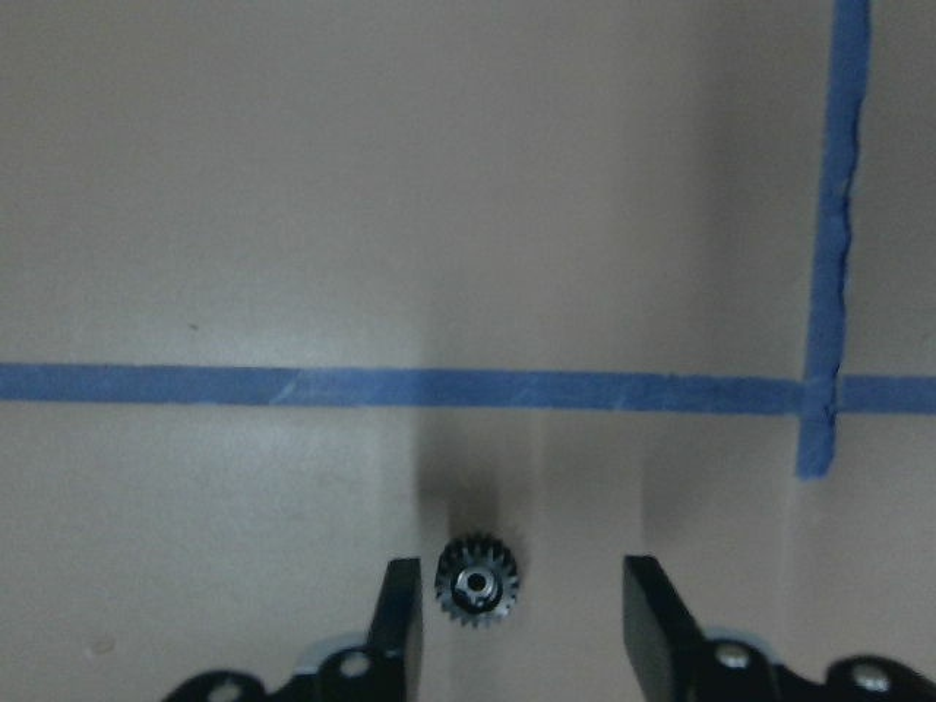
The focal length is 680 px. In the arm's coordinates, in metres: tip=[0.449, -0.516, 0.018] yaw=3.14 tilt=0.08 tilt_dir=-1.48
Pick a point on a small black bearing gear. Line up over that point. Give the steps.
Small black bearing gear: at (476, 576)
Spot straight below the gripper: (516, 568)
Gap right in the image ≈ -0.010 m
Gap up in the image ≈ -0.001 m
Image right, in the arm's axes = (cos(yaw), sin(yaw)) = (cos(3.14), sin(3.14)) = (-1.000, 0.002)
Image up, in the arm's axes = (-sin(yaw), cos(yaw)) = (-0.002, -1.000)
Move = gap right × image right + gap up × image up = -0.010 × (-1.000, 0.002) + (-0.001) × (-0.002, -1.000) = (0.010, 0.001) m
Target = tip + move = (0.449, -0.516) + (0.010, 0.001) = (0.459, -0.515) m
Length of the move = √(0.010² + 0.001²) = 0.010 m
Lined up already (within 0.02 m)? 0.010 < 0.02, so yes
